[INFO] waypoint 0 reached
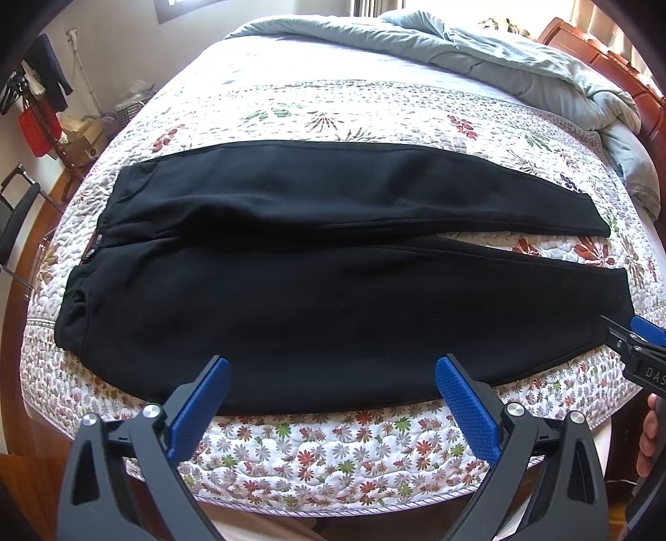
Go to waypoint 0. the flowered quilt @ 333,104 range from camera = 0.427 meters
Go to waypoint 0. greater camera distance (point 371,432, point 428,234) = Point 428,234
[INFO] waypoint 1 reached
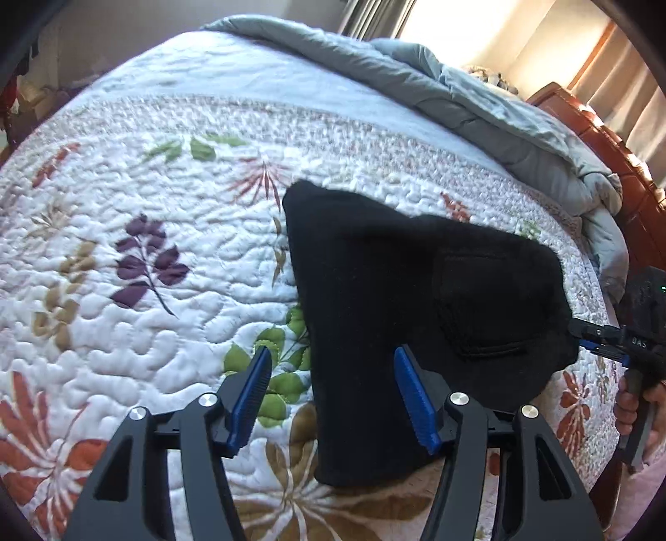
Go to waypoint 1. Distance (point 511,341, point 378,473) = 0.155 meters
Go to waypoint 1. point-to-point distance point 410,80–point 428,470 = 0.889 meters
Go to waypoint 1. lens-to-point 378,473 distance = 0.116 meters
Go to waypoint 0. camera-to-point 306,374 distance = 0.203 meters
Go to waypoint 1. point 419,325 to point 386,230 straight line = 0.071 meters
